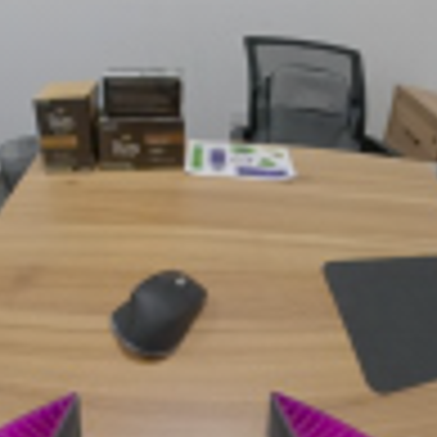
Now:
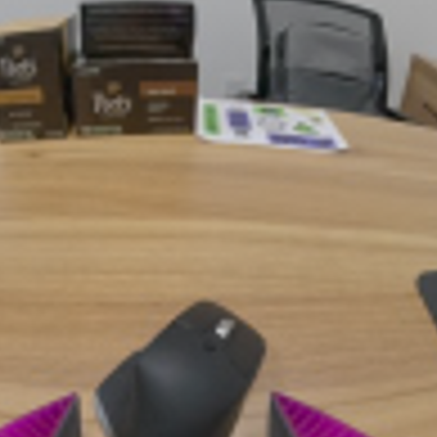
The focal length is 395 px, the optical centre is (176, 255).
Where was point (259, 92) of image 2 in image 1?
[249, 127]
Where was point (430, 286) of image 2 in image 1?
[334, 270]
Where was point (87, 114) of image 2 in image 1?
[108, 155]
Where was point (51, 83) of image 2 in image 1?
[83, 133]
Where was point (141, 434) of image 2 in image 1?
[133, 328]
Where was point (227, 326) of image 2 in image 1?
[183, 280]
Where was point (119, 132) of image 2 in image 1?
[130, 168]
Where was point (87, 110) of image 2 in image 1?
[108, 152]
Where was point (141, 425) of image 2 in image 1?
[133, 323]
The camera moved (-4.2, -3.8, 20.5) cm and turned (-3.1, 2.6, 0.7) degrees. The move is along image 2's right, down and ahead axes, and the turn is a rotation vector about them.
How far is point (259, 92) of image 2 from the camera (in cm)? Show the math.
Match in image 1: (249, 127)
Lens distortion: too large to triangulate
Depth by eye ≈ 93.9 cm
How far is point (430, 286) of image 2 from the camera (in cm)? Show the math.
Match in image 1: (334, 270)
Lens distortion: too large to triangulate
Depth by eye ≈ 30.1 cm
